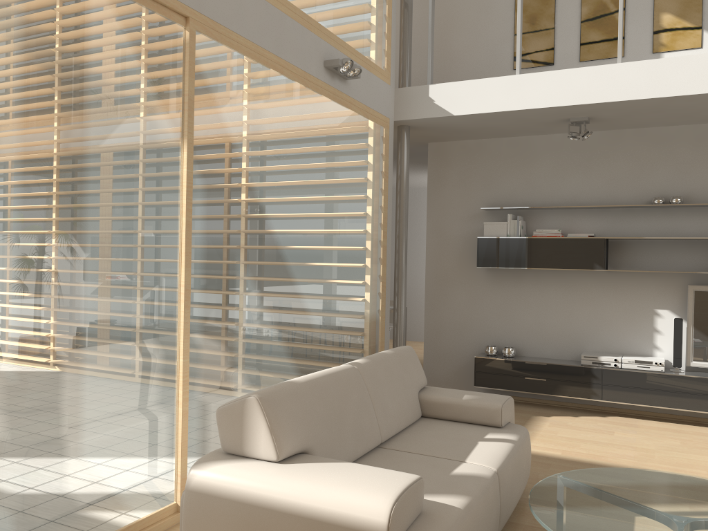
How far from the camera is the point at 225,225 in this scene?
11.5ft

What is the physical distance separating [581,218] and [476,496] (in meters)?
4.07

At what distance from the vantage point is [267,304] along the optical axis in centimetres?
391

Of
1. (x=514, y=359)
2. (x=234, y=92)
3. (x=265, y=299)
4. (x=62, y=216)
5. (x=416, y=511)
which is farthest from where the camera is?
(x=514, y=359)

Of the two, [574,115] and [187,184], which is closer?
[187,184]

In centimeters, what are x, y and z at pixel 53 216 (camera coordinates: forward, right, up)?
(254, -124, 20)

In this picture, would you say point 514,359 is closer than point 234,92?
No

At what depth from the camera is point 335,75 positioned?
4.65 meters

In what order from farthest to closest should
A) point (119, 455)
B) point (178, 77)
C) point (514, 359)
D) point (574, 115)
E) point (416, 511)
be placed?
point (514, 359)
point (574, 115)
point (178, 77)
point (119, 455)
point (416, 511)

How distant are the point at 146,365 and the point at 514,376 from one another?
398 centimetres

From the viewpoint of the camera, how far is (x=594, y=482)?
289 cm

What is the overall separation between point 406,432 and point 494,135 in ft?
12.3

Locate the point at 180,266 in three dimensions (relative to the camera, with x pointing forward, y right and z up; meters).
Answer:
(3.22, -0.91, -0.01)

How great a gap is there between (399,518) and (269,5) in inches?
123

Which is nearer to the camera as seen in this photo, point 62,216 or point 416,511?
point 416,511

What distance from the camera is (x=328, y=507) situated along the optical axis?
219cm

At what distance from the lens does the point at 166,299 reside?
10.3ft

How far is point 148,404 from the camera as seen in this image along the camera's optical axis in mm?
3043

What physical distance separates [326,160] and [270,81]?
33.2 inches

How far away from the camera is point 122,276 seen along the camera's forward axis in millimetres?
2874

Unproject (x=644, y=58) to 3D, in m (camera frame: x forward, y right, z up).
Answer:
(5.76, 2.72, 1.94)

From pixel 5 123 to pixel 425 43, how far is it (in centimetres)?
521

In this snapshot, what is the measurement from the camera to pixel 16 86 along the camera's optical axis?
238cm
